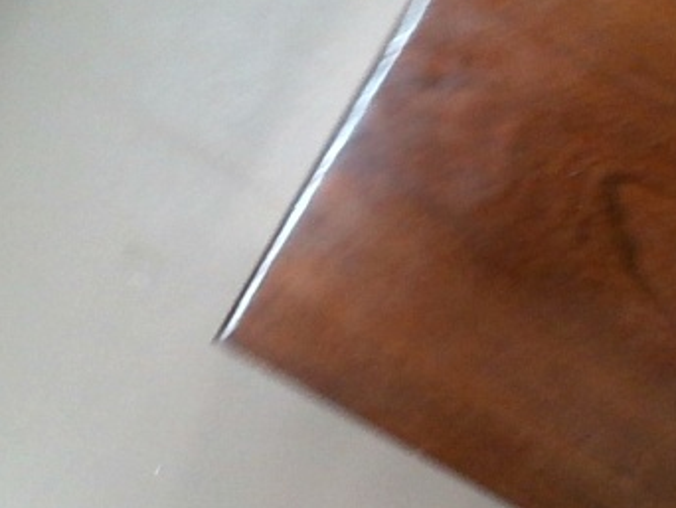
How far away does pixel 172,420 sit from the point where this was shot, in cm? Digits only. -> 59.1
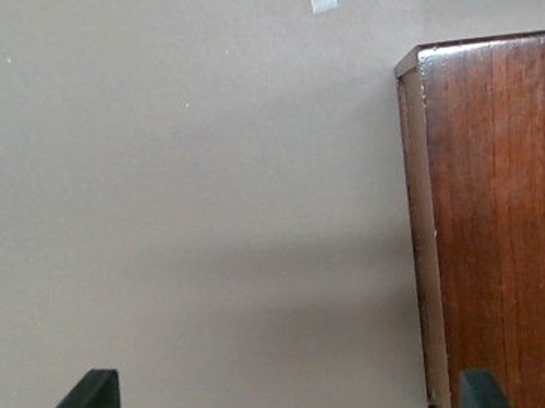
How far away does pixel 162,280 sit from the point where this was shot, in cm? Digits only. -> 59.5
